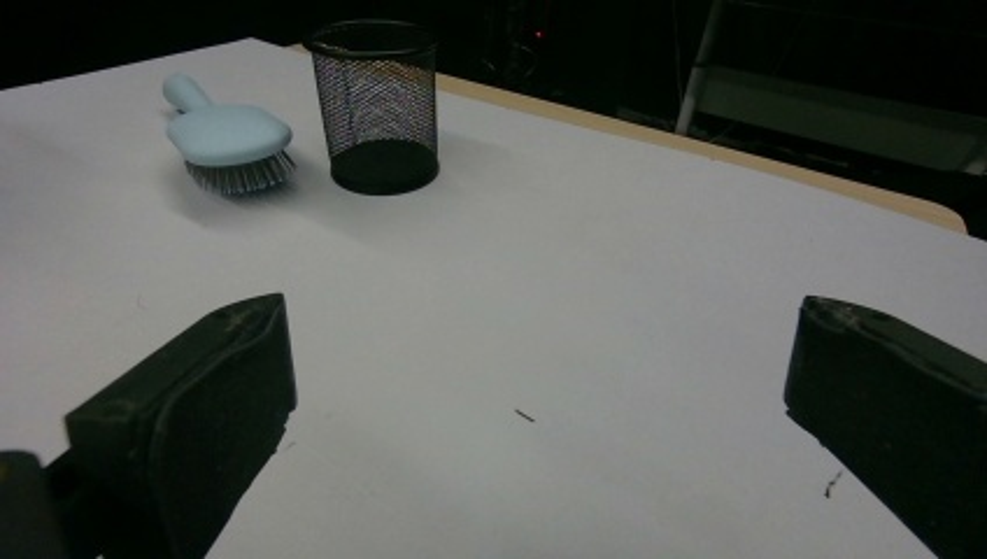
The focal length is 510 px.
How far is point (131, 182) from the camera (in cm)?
36.4
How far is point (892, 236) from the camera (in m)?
0.35
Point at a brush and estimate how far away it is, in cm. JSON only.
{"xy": [231, 138], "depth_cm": 32.9}
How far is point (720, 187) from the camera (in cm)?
39.4
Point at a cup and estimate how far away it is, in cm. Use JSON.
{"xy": [371, 89], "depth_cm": 31.9}
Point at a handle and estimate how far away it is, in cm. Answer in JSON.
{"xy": [187, 96], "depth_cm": 42.7}
